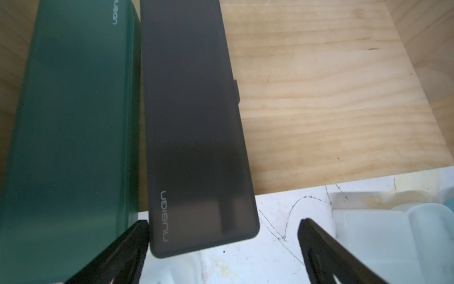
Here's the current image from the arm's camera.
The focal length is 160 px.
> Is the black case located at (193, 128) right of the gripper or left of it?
left
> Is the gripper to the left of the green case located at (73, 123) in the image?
No
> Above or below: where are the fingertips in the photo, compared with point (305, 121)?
Below
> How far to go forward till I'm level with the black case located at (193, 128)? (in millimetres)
40
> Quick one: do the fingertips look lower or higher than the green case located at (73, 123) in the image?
Lower
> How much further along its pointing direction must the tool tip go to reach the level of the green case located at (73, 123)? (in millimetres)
36
